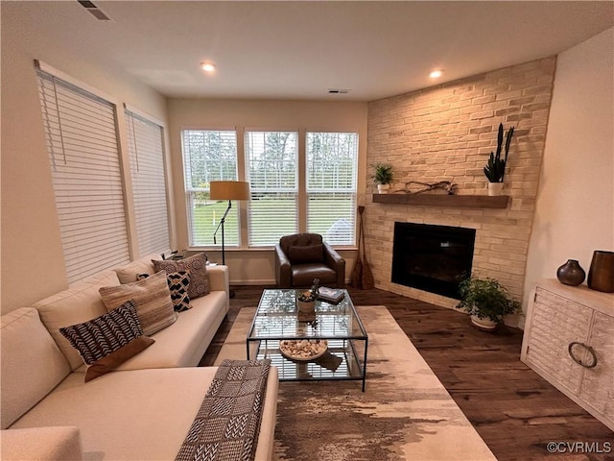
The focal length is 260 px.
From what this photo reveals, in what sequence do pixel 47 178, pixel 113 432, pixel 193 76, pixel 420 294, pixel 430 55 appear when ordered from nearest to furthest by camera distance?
1. pixel 113 432
2. pixel 47 178
3. pixel 430 55
4. pixel 193 76
5. pixel 420 294

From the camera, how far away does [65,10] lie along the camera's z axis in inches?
68.1

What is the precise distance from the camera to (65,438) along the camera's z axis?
34.8 inches

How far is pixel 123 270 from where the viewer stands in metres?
2.16

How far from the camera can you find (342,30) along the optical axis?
1998 mm

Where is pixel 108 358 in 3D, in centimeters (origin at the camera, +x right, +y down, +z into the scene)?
(-116, 75, 153)

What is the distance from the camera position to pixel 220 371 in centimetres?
151

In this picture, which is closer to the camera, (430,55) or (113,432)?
(113,432)

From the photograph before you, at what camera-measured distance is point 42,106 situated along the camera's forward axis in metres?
1.85

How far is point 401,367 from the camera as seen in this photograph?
7.17 feet

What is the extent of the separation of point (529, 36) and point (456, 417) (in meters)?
2.91

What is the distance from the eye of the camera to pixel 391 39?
213 cm

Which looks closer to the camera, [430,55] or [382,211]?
[430,55]

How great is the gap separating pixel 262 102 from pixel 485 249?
344 centimetres

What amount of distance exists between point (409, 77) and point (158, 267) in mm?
3273

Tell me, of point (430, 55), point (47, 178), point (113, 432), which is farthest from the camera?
point (430, 55)

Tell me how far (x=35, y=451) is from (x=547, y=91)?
13.4 feet

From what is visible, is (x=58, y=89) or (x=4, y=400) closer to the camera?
(x=4, y=400)

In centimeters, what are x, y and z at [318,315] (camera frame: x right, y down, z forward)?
(10, 74, 229)

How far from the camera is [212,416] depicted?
3.93 feet

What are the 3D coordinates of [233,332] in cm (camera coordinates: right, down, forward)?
(-76, 106, 273)

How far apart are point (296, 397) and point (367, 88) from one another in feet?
11.1

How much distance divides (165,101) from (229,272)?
259cm
